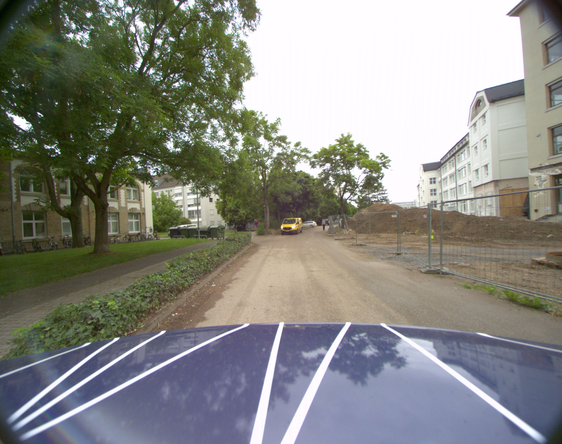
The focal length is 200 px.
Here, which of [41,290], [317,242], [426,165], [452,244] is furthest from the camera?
[426,165]

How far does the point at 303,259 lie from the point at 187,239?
15.7 meters

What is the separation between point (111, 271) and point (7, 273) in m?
3.87

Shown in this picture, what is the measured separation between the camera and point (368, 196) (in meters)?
78.1

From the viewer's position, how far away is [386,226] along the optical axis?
1956cm

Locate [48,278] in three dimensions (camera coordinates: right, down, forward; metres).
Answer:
(-7.13, 1.67, 6.03)

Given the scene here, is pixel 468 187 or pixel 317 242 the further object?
pixel 468 187

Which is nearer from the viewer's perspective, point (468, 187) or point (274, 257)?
point (274, 257)

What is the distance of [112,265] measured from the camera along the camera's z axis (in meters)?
7.74

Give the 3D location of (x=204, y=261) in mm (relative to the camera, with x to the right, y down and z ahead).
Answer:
(-2158, 1044, 5492)

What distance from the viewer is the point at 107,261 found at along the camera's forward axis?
8.62 metres

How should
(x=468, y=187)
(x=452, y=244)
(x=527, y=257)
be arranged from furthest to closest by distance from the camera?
(x=468, y=187), (x=452, y=244), (x=527, y=257)

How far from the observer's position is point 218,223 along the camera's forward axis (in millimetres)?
53593

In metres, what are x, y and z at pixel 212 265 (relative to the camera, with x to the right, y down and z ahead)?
(-2.08, 1.22, 5.92)

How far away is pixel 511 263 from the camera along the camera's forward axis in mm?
6739

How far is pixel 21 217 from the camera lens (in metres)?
15.1

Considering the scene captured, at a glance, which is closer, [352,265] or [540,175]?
[352,265]

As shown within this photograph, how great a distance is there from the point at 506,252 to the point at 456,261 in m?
3.63

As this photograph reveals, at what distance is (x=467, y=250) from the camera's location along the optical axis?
32.3ft

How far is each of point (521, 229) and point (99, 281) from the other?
66.3ft

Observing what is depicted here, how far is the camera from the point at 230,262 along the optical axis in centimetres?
798

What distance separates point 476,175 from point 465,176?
17.0 metres

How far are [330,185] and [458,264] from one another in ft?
71.3
